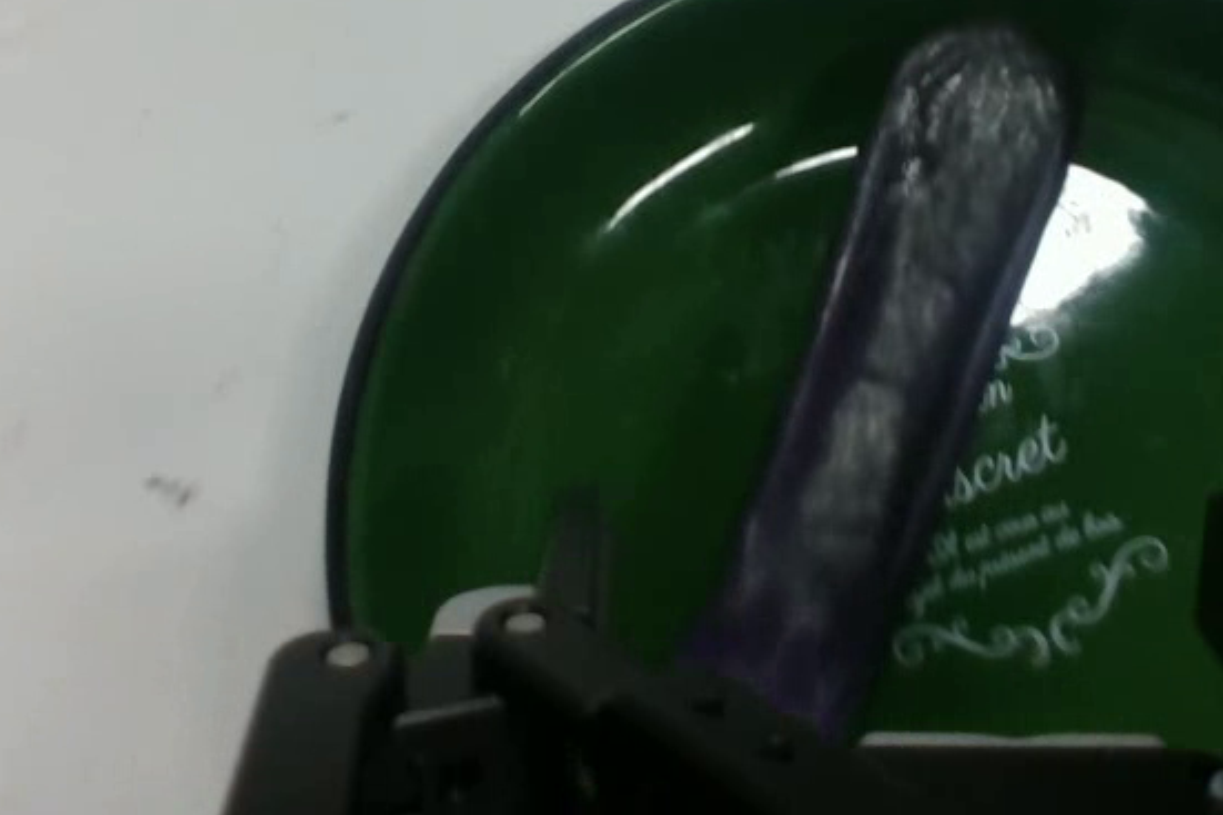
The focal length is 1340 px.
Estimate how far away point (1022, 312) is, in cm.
27.0
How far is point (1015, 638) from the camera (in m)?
0.246
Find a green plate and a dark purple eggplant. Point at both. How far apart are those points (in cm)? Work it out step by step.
Green plate: pixel (518, 420), depth ≈ 26.3 cm
Dark purple eggplant: pixel (913, 329), depth ≈ 23.5 cm
Difference across the image ≈ 7.5 cm
Depth difference = 26.3 − 23.5 = 2.8 cm
Straight-line distance = √(difference across the image² + depth difference²) = √(7.5² + 2.8²) = 8.0 cm
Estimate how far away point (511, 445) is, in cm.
26.2
